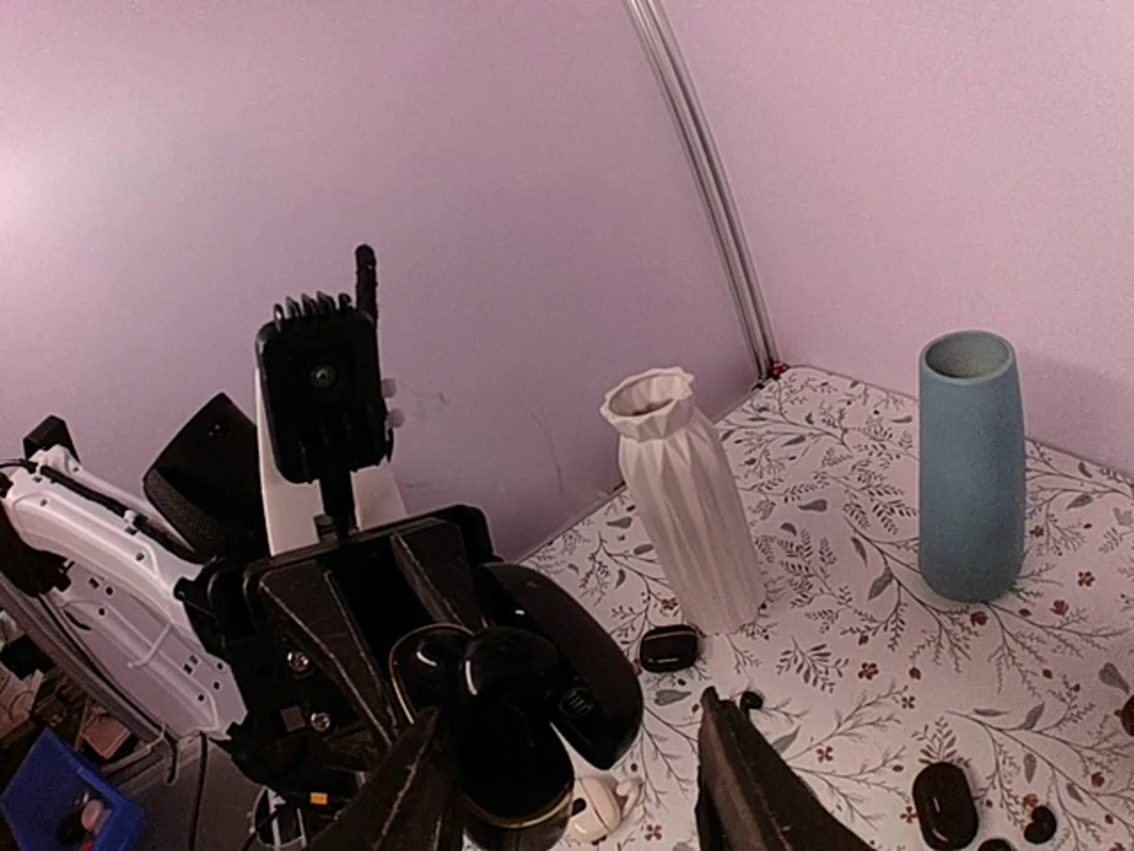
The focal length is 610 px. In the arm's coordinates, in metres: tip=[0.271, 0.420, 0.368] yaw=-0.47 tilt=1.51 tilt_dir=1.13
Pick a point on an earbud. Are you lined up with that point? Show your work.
Earbud: at (482, 660)
Spot straight below the gripper: (583, 739)
Error right in the picture ≈ -0.014 m
Error up in the picture ≈ 0.012 m
Picture right, in the arm's axes = (cos(yaw), sin(yaw)) = (cos(-0.47), sin(-0.47)) = (0.892, -0.453)
Picture up, in the arm's axes = (-sin(yaw), cos(yaw)) = (0.453, 0.892)
Move = error right × picture right + error up × picture up = -0.014 × (0.892, -0.453) + 0.012 × (0.453, 0.892) = (-0.007, 0.017) m
Goal = tip + move = (0.271, 0.420) + (-0.007, 0.017) = (0.264, 0.437) m
Distance to move = √((-0.007)² + 0.017²) = 0.018 m
Lined up (within 0.02 m)? 0.018 < 0.02, so yes
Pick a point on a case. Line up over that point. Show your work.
Case: at (520, 761)
Spot straight below the gripper: (583, 739)
Error right in the picture ≈ -0.013 m
Error up in the picture ≈ -0.001 m
Picture right, in the arm's axes = (cos(yaw), sin(yaw)) = (cos(-0.47), sin(-0.47)) = (0.892, -0.453)
Picture up, in the arm's axes = (-sin(yaw), cos(yaw)) = (0.453, 0.892)
Move = error right × picture right + error up × picture up = -0.013 × (0.892, -0.453) + (-0.001) × (0.453, 0.892) = (-0.012, 0.005) m
Goal = tip + move = (0.271, 0.420) + (-0.012, 0.005) = (0.259, 0.425) m
Distance to move = √((-0.012)² + 0.005²) = 0.013 m
Lined up before moving (within 0.02 m)? 0.013 < 0.02, so yes
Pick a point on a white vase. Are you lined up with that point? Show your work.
White vase: at (690, 497)
Spot straight below the gripper: (583, 739)
Error right in the picture ≈ 0.015 m
Error up in the picture ≈ 0.295 m
Picture right, in the arm's axes = (cos(yaw), sin(yaw)) = (cos(-0.47), sin(-0.47)) = (0.892, -0.453)
Picture up, in the arm's axes = (-sin(yaw), cos(yaw)) = (0.453, 0.892)
Move = error right × picture right + error up × picture up = 0.015 × (0.892, -0.453) + 0.295 × (0.453, 0.892) = (0.147, 0.256) m
Goal = tip + move = (0.271, 0.420) + (0.147, 0.256) = (0.418, 0.676) m
Distance to move = √(0.147² + 0.256²) = 0.295 m
Lined up (within 0.02 m)? 0.295 ≥ 0.02, so no
